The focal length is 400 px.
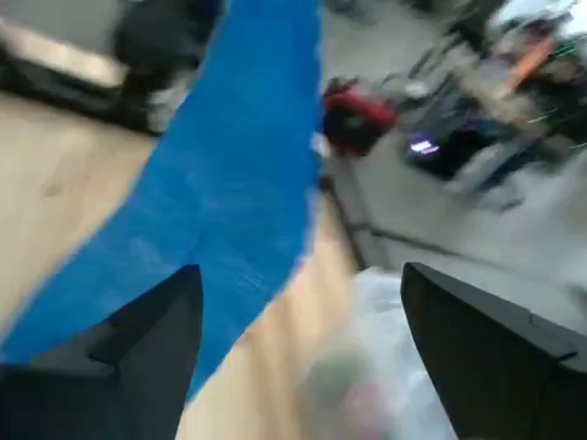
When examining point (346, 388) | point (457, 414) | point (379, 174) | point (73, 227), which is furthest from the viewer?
point (379, 174)

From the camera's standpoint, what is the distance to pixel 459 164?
11.089 feet

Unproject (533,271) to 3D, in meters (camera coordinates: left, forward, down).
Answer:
(-1.789, 3.073, 0.387)

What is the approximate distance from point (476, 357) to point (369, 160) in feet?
9.658

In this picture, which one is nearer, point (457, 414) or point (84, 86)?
point (457, 414)

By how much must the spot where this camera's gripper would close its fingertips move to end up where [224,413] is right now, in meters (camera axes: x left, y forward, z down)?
(0.069, 0.266, 0.169)

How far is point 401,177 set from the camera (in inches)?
118.52

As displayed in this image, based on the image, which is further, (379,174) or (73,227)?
(379,174)

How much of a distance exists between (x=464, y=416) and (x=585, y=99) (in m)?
3.707

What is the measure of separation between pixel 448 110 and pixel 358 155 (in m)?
1.068

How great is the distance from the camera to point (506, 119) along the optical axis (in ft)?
9.468

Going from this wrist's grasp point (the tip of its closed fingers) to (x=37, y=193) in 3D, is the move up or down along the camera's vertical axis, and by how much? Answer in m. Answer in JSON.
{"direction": "up", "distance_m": 0.047}

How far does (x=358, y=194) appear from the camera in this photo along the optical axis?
2.510m

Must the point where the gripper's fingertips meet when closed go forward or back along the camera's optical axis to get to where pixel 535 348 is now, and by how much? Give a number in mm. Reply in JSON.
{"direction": "back", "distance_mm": 46}

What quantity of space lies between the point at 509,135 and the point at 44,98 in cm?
334.2

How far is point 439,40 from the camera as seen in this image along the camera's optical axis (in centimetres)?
374.0

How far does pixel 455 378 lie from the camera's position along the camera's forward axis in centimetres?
8.4

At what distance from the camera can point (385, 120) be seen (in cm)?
273.3

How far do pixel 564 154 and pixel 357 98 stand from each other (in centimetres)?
175.9

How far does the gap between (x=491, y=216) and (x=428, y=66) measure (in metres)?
1.775

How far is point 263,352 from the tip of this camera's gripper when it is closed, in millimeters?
362

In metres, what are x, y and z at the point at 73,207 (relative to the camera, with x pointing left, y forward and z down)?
(0.254, 0.436, -0.015)

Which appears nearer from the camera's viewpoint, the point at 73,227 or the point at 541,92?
the point at 73,227

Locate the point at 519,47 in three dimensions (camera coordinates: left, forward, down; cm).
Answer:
(-182.8, 331.2, -141.0)

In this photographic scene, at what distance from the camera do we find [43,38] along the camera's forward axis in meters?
0.611

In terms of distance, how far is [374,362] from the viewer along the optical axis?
0.328 metres

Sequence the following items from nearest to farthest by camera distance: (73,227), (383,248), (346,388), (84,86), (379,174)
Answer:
1. (346,388)
2. (73,227)
3. (84,86)
4. (383,248)
5. (379,174)
